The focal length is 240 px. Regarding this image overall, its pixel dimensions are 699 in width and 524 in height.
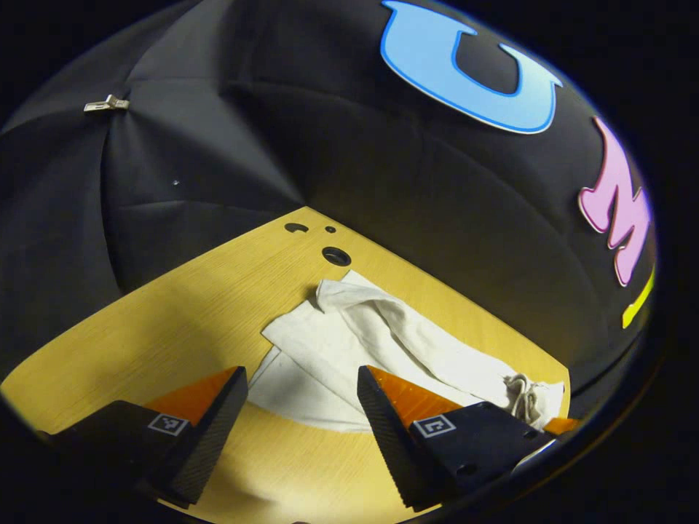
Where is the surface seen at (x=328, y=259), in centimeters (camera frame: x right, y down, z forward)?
(-3.6, -0.5, 38.9)

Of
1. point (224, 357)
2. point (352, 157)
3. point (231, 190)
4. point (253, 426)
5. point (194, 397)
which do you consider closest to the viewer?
point (194, 397)

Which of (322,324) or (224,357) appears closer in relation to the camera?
(224,357)

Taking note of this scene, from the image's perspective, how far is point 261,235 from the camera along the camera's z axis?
1.226 ft

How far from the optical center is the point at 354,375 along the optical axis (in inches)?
8.66

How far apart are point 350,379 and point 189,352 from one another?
165mm

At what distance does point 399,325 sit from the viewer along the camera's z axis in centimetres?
24.8

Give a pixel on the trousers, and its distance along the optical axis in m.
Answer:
(349, 349), 0.245 m

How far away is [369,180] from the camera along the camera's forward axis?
0.402 m

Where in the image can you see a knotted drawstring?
(520, 394)

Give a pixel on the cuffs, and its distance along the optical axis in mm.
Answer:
(341, 294), 268 mm

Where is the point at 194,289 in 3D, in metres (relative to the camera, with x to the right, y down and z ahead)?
(-0.179, 0.036, 0.226)

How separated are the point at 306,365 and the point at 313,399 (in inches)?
1.60

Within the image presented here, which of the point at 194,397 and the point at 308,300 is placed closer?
the point at 194,397

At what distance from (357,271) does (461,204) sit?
22.7 cm

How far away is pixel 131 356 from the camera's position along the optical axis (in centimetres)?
12.4

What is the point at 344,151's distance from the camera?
37.4cm

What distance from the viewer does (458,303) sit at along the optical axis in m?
0.461

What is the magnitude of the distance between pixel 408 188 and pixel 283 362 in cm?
35.6

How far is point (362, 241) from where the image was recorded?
0.488m
